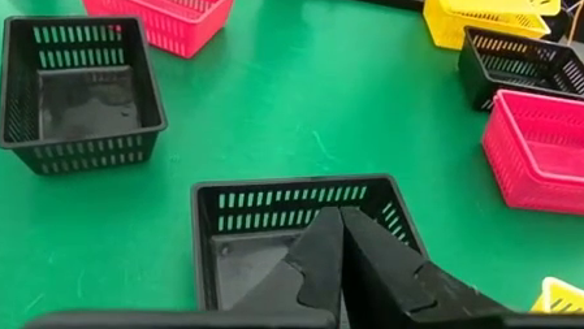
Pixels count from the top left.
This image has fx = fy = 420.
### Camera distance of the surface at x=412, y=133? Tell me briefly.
Roughly 43.9cm from the viewpoint.

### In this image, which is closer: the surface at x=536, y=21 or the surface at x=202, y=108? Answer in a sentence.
The surface at x=202, y=108 is in front.

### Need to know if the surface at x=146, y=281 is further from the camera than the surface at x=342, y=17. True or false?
false

